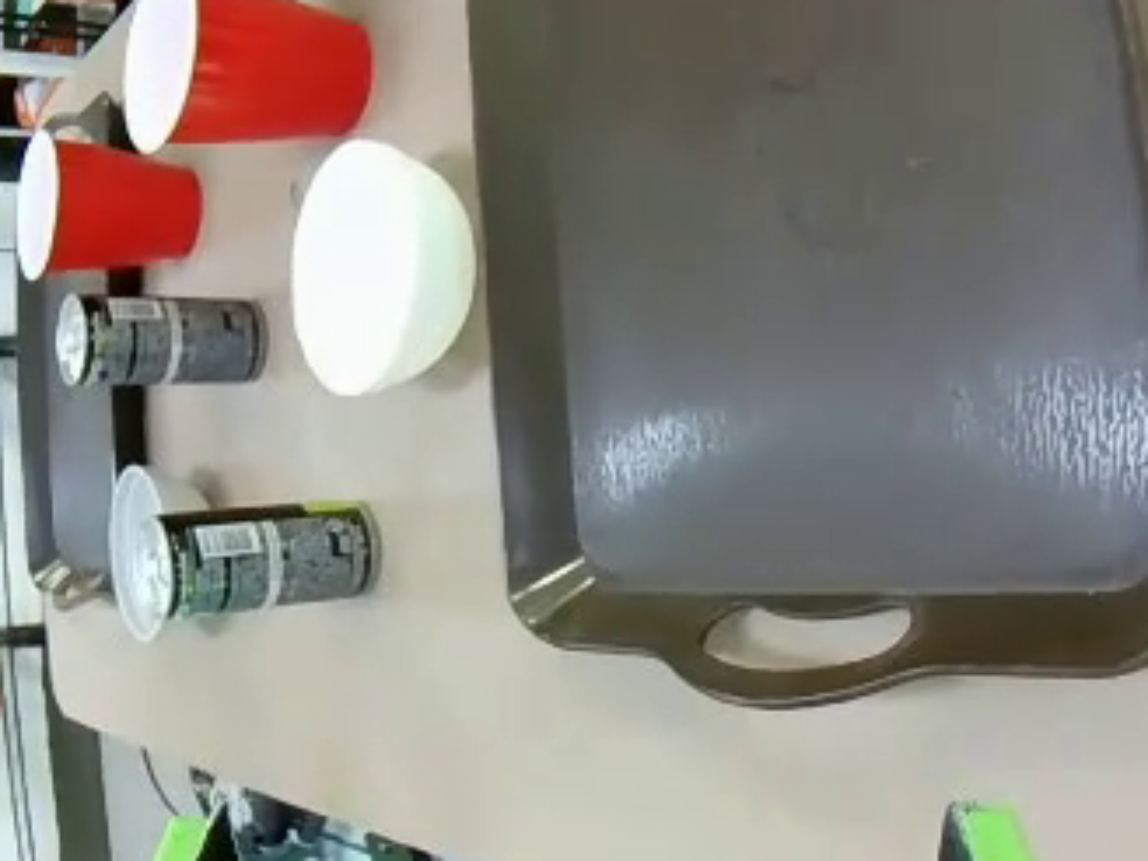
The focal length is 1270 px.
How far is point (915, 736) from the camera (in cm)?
38.4
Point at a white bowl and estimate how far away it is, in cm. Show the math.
Location: (383, 243)
Opposite edges: (383, 145), (383, 386)
Apparent size = 386 − 145 = 241 px
True size ≈ 10.4 cm
Depth = focal length × true size / apparent size = 1270 × 10.4 / 241 = 54.8 cm
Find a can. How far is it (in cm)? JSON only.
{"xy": [117, 337], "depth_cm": 67.3}
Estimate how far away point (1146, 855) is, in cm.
31.9
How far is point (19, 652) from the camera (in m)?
4.067
